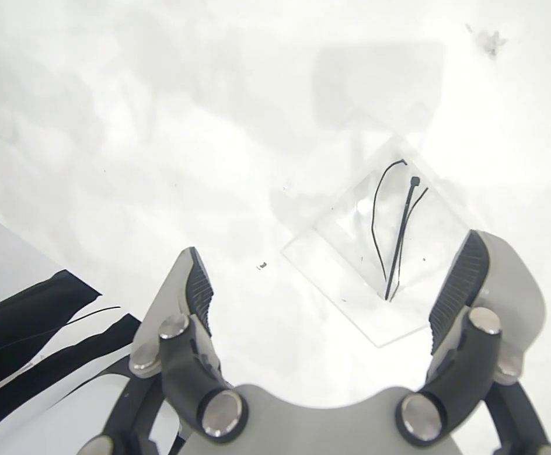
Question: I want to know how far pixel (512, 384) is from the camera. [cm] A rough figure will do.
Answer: 6 centimeters

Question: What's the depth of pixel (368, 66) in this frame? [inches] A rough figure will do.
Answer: 5 inches

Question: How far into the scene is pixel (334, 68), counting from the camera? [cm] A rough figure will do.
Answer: 14 centimeters

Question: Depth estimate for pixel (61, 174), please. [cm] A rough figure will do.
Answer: 30 centimeters

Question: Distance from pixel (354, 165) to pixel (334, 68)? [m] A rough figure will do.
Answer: 0.06 meters

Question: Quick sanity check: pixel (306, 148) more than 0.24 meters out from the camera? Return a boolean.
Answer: False

